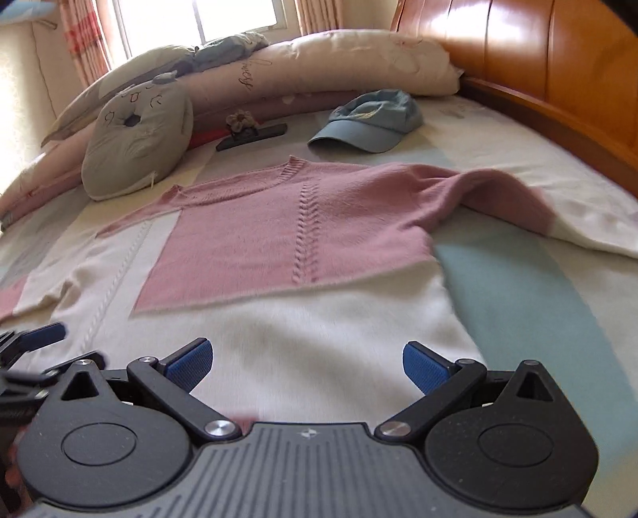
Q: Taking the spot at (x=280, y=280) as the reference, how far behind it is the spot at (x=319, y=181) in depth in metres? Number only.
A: 0.112
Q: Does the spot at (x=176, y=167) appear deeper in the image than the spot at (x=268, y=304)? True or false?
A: True
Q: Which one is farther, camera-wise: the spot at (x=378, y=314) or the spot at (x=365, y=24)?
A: spot at (x=365, y=24)
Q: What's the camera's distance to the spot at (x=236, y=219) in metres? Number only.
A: 0.336
